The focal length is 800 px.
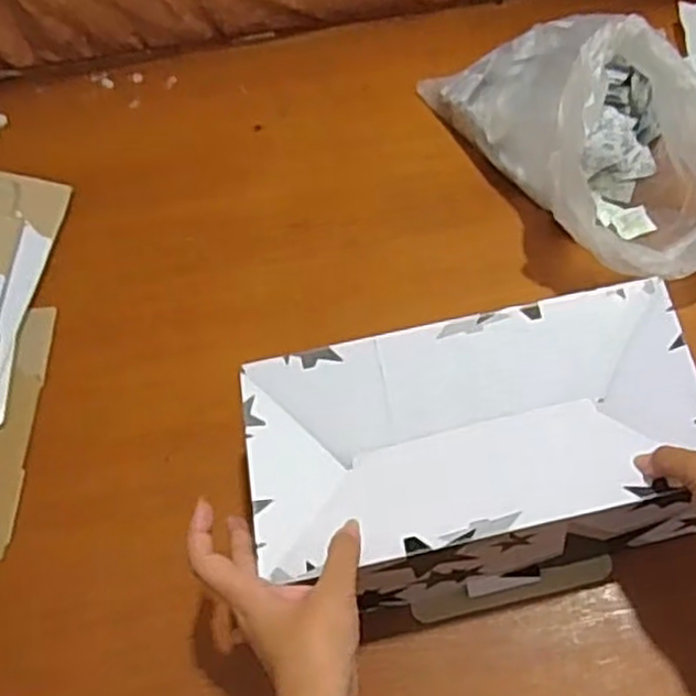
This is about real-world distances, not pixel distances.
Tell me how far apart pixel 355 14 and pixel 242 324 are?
0.35 m

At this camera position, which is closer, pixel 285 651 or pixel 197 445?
pixel 285 651

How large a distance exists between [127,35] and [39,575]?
0.52m

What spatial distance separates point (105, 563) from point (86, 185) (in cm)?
33.3

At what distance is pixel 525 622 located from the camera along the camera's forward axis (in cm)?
50.9

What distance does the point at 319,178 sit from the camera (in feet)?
2.37

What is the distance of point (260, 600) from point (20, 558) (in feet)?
0.83

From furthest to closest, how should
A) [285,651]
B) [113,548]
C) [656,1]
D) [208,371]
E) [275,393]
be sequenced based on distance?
1. [656,1]
2. [208,371]
3. [113,548]
4. [275,393]
5. [285,651]

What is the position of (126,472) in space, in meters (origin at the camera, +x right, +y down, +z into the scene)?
(-0.161, 0.095, 0.621)

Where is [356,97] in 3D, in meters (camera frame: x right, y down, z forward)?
(0.012, -0.224, 0.756)

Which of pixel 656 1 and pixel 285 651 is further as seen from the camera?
pixel 656 1

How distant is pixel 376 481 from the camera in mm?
491

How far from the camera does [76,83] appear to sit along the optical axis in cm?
82.1

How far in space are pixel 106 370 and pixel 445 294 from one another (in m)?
0.27

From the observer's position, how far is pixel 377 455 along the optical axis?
0.50 meters

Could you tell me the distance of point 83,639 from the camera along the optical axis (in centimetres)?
56.1

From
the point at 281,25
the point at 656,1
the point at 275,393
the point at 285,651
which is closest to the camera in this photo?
the point at 285,651

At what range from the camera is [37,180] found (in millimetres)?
741

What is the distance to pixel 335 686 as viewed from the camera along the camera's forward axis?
38.3 cm

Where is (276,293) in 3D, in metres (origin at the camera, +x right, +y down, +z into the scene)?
(-0.055, -0.043, 0.684)

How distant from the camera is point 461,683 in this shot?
1.646ft

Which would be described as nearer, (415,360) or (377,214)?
(415,360)

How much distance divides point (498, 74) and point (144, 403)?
15.40 inches
